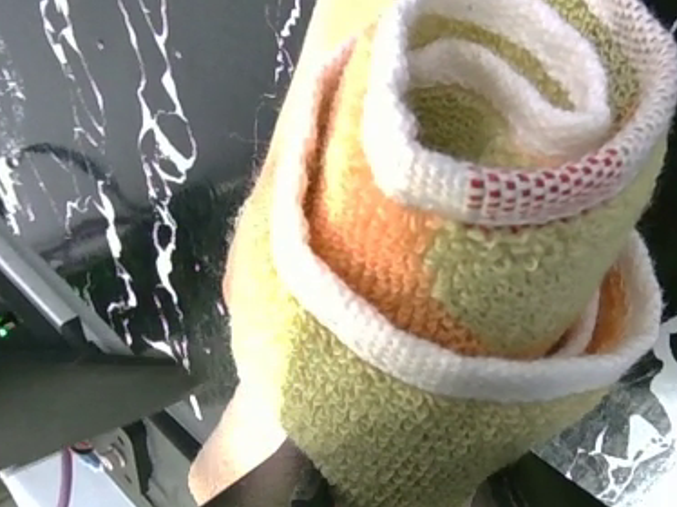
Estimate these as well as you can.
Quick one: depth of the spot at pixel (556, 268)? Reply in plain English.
Approximately 0.078 metres.
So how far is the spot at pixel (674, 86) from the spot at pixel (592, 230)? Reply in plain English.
That's roughly 0.023 metres.
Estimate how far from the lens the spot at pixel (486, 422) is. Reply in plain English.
The camera is 0.086 metres from the spot at pixel (486, 422).
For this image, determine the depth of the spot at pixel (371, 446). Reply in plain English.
It's roughly 0.092 metres from the lens.
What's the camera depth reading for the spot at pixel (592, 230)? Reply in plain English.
About 0.077 metres from the camera.
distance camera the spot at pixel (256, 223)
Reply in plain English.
Roughly 0.095 metres.
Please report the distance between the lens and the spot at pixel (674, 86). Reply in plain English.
Estimated at 0.085 metres.
